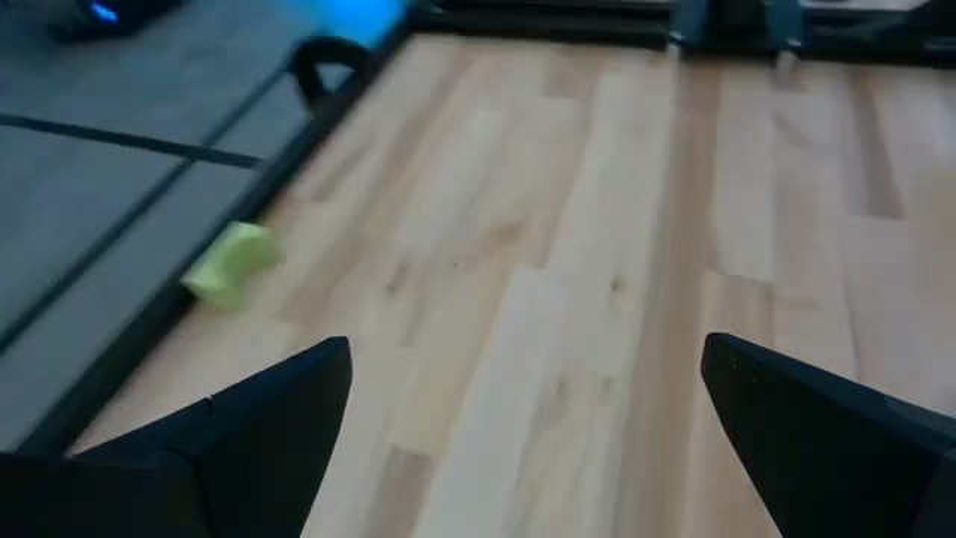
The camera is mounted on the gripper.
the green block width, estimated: 39 mm
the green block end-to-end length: 71 mm
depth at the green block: 363 mm
